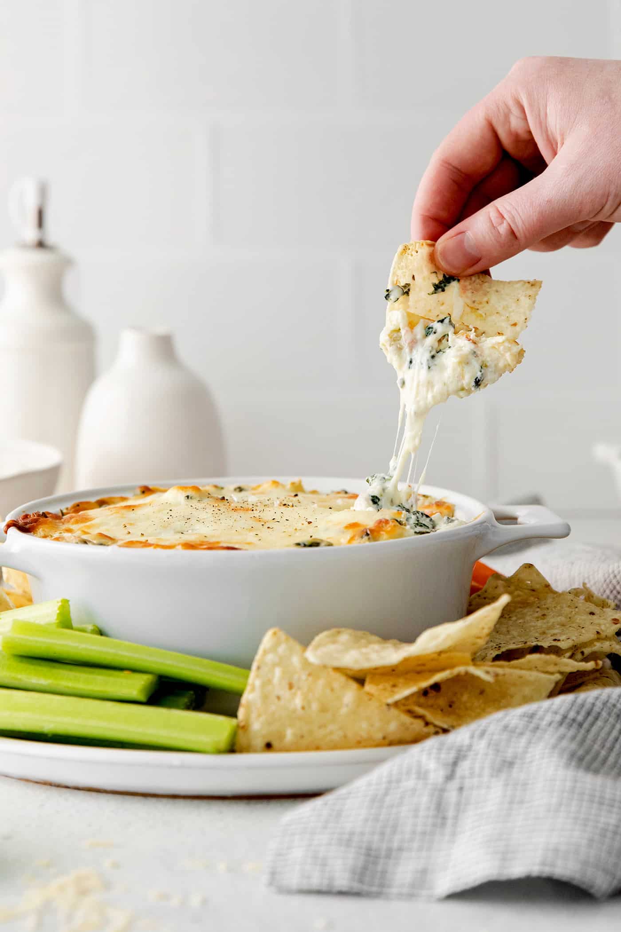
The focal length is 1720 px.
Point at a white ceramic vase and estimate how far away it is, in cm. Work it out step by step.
Location: (148, 418)
Opposite edges: (131, 482), (168, 333)
Apparent size = √((168 − 131)² + (482 − 333)²) = 154 px
Actual size ≈ 9.4 cm
Depth = focal length × actual size ÷ apparent size = 1720 × 9.4 ÷ 154 = 105.0 cm
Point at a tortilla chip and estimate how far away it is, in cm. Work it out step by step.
Location: (401, 653)
Opposite edges: (308, 659), (491, 631)
Apparent size = √((491 − 308)² + (659 − 631)²) = 185 px
Actual size ≈ 6.5 cm
Depth = focal length × actual size ÷ apparent size = 1720 × 6.5 ÷ 185 = 60.4 cm
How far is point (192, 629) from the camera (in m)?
0.65
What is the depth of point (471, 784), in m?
0.55
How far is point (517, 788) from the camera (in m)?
0.54
